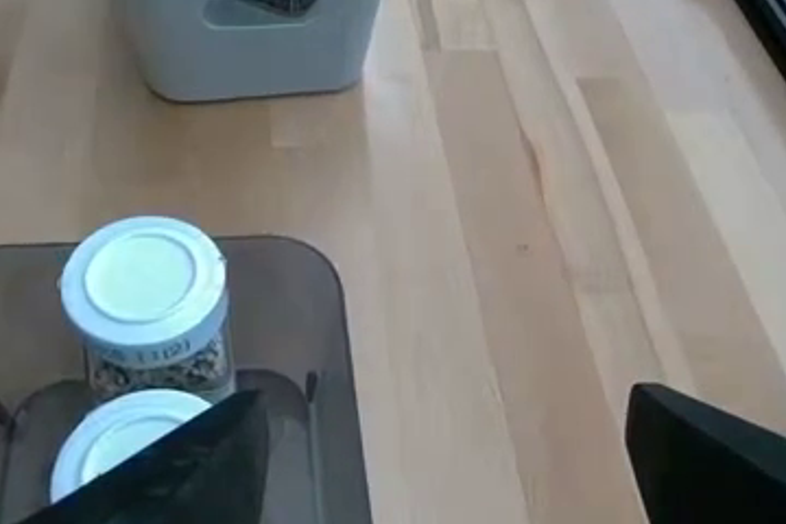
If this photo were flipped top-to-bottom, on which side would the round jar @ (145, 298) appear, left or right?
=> Left.
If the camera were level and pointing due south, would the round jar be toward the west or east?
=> East.
